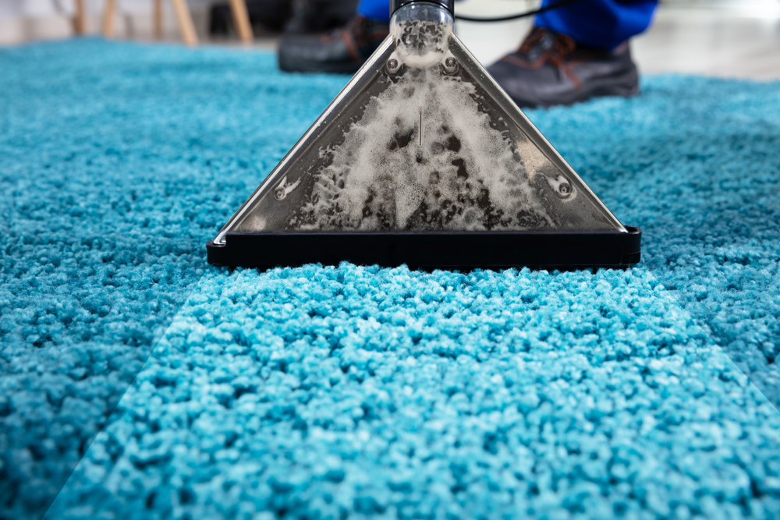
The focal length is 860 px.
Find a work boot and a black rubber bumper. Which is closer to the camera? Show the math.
Work boot: at (564, 71), depth ≈ 109.0 cm
Black rubber bumper: at (434, 248), depth ≈ 56.1 cm
Depths: 56.1 < 109.0
Closer to the camera: black rubber bumper
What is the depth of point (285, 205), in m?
0.559
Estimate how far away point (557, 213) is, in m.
0.556
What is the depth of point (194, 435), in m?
0.424
